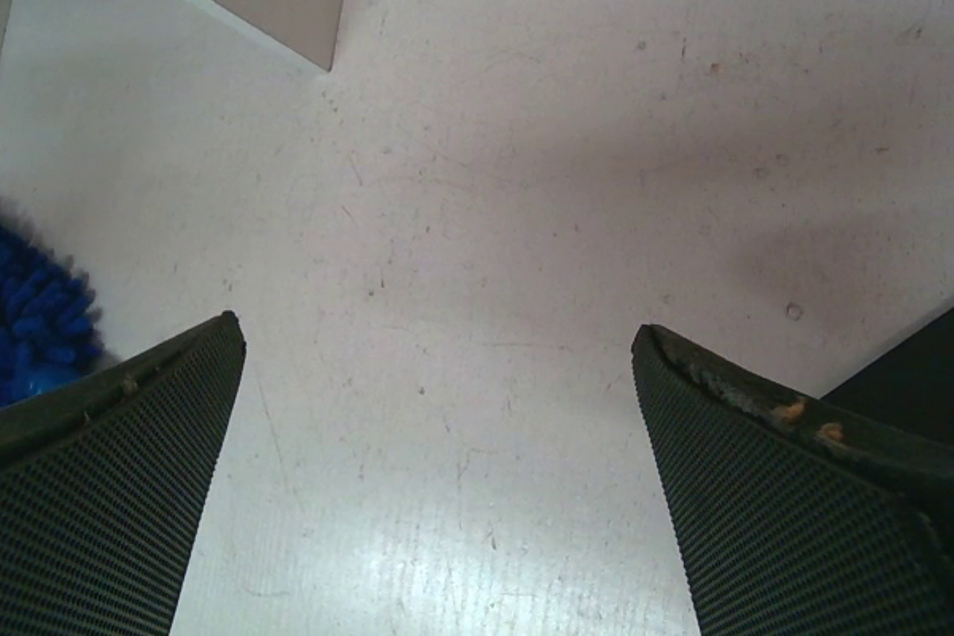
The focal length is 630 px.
measured fingertip distance to the blue duster (cm): 27.6
